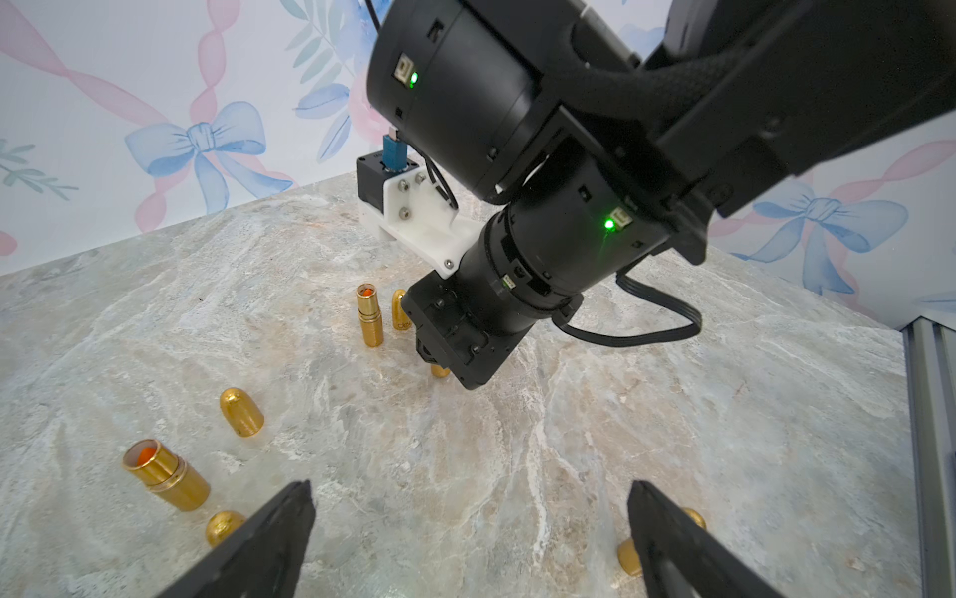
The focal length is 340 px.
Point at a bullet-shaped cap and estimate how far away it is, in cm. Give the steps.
Position in the image: (240, 409)
Opposite edges: (225, 390), (256, 432)
Size in the image = √((256 − 225)² + (432 − 390)²) = 52 px
Physical size ≈ 3.9 cm
Depth = focal length × physical size ÷ size in the image = 340 × 3.9 ÷ 52 = 25.5 cm
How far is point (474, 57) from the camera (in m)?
0.108
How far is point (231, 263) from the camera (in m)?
0.377
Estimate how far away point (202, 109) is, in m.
0.401
